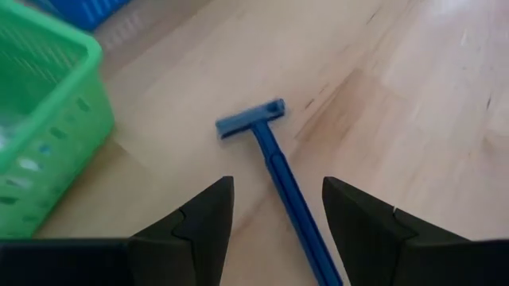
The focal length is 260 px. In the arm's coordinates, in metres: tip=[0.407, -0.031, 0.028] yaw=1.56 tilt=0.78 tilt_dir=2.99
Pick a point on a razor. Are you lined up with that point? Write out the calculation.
Razor: pixel (274, 170)
Where the gripper would land if lowered vertically: (267, 204)
Offset right in the picture ~ 0.001 m
Offset up in the picture ~ 0.013 m
Picture right, in the arm's axes = (cos(yaw), sin(yaw)) = (cos(1.56), sin(1.56)) = (0.011, 1.000)
Picture up, in the arm's axes = (-sin(yaw), cos(yaw)) = (-1.000, 0.011)
Move = offset right * picture right + offset up * picture up = 0.001 * (0.011, 1.000) + 0.013 * (-1.000, 0.011) = (-0.013, 0.001) m
Target = tip + move = (0.407, -0.031) + (-0.013, 0.001) = (0.394, -0.030) m
Length of the move = sqrt((-0.013)**2 + 0.001**2) = 0.013 m
Lined up (within 0.02 m)? 0.013 < 0.02, so yes
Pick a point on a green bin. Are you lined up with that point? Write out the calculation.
Green bin: pixel (48, 119)
Where the gripper would land if lowered vertically: (267, 204)
Offset right in the picture ~ -0.085 m
Offset up in the picture ~ 0.016 m
Picture right, in the arm's axes = (cos(yaw), sin(yaw)) = (cos(1.56), sin(1.56)) = (0.011, 1.000)
Picture up, in the arm's axes = (-sin(yaw), cos(yaw)) = (-1.000, 0.011)
Move = offset right * picture right + offset up * picture up = -0.085 * (0.011, 1.000) + 0.016 * (-1.000, 0.011) = (-0.017, -0.085) m
Target = tip + move = (0.407, -0.031) + (-0.017, -0.085) = (0.390, -0.116) m
Length of the move = sqrt((-0.017)**2 + (-0.085)**2) = 0.087 m
Lined up (within 0.02 m)? 0.087 >= 0.02, so no
